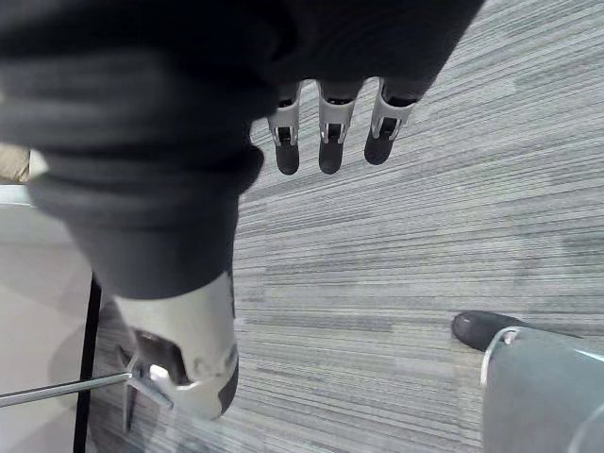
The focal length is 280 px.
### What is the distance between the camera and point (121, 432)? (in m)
1.01 metres

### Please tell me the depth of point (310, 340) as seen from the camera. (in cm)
64 centimetres

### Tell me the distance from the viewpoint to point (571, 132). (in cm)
46 centimetres

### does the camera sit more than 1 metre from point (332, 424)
no

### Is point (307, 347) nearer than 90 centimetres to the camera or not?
yes

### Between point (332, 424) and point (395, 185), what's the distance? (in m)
0.51 metres

